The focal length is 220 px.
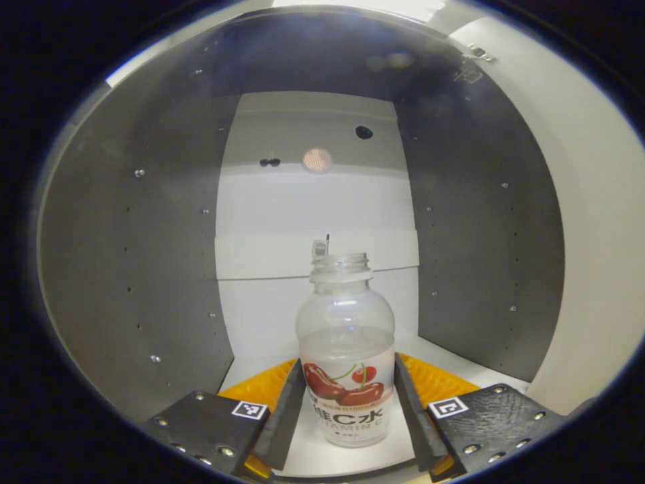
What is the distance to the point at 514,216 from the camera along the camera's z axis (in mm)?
167

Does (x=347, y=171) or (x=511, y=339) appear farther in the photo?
(x=347, y=171)

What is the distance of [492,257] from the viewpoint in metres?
0.205

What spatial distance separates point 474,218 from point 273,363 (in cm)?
39.9

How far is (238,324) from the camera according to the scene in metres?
0.324

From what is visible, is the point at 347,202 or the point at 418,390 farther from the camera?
the point at 347,202

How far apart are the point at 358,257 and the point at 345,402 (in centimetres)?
10.4

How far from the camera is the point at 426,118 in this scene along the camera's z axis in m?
0.302

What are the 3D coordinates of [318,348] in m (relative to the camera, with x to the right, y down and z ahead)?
(-0.004, 0.067, 0.107)

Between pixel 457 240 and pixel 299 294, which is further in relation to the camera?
pixel 299 294

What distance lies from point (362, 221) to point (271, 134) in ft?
0.865

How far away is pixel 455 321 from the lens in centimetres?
26.6

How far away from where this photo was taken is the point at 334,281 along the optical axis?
11.9cm

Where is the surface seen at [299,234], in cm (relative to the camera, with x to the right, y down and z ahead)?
(-3.8, -1.3, 35.6)

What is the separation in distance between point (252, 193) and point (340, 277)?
0.292 m

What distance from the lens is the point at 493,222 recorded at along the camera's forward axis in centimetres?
20.1

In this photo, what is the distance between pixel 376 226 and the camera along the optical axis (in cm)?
37.5
